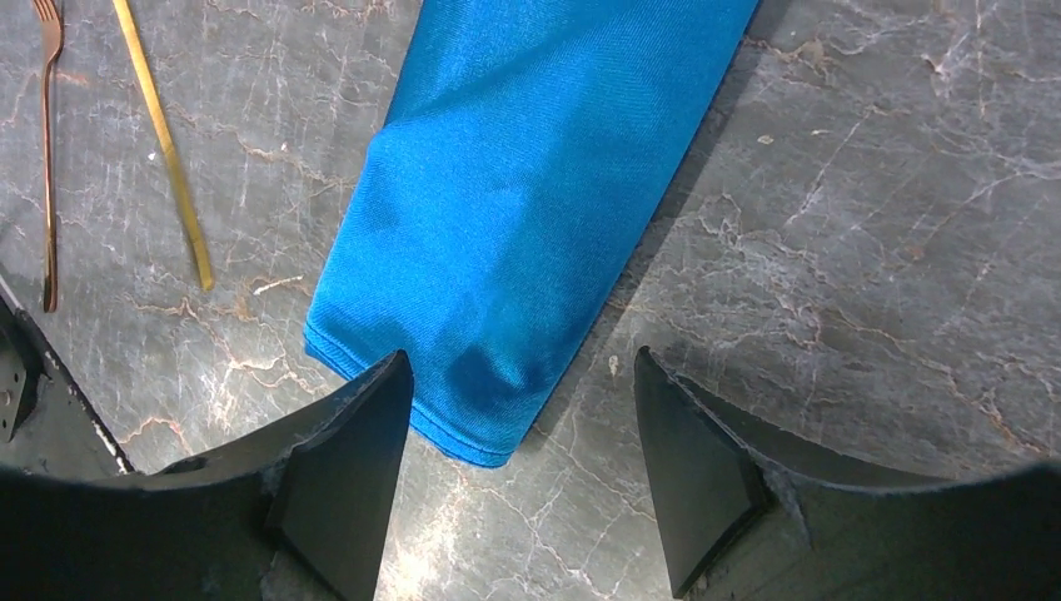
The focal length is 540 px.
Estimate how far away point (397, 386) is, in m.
0.130
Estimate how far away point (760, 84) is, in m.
0.140
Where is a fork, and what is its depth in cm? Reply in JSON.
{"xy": [49, 55], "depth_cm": 32.9}
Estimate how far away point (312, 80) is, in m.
0.220
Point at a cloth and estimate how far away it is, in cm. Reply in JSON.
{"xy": [554, 93], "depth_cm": 13.9}
